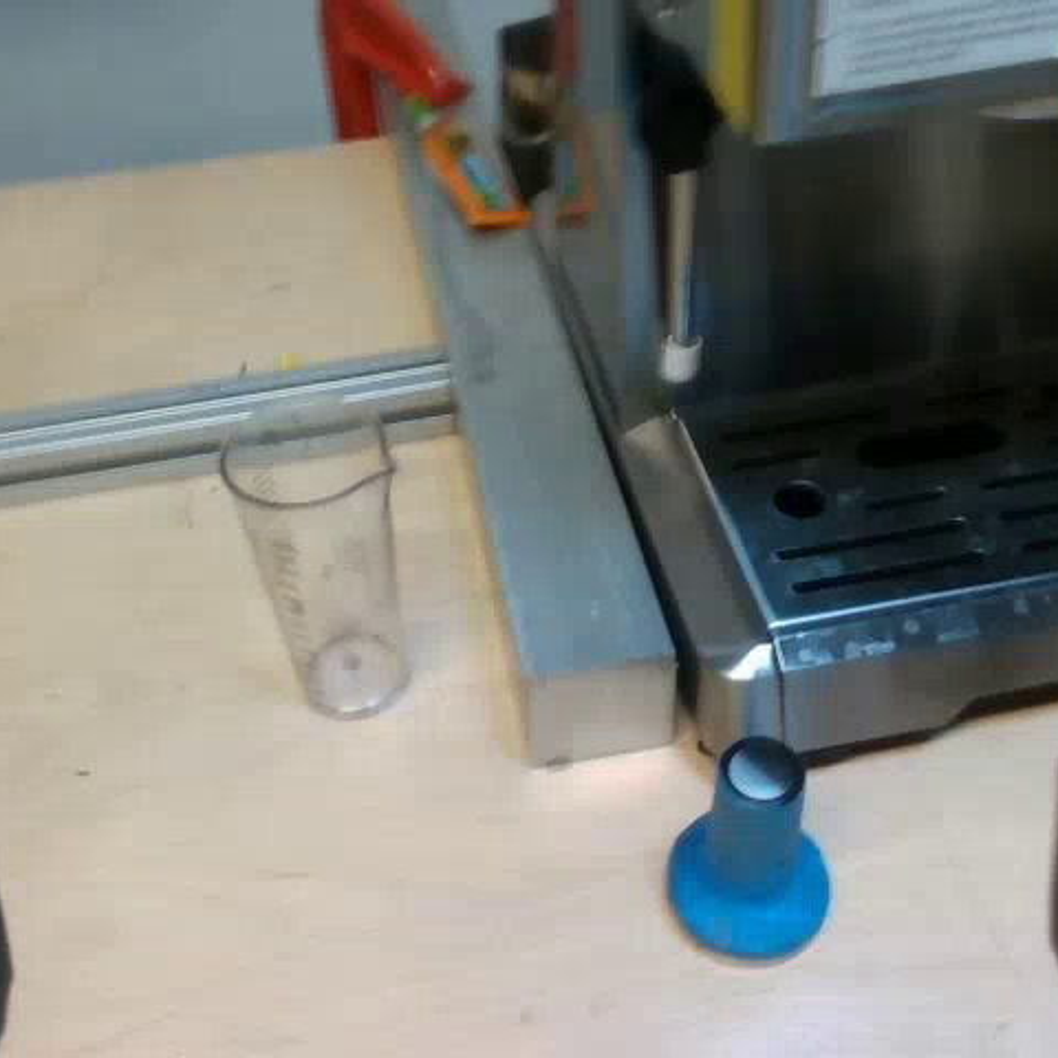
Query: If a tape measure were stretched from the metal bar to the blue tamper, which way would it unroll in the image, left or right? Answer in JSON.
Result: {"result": "right"}
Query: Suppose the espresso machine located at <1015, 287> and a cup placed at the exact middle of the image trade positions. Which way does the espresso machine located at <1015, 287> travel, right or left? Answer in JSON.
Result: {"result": "left"}
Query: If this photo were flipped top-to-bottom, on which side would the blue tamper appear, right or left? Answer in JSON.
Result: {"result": "right"}
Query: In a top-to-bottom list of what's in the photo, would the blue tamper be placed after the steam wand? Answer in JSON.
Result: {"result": "yes"}
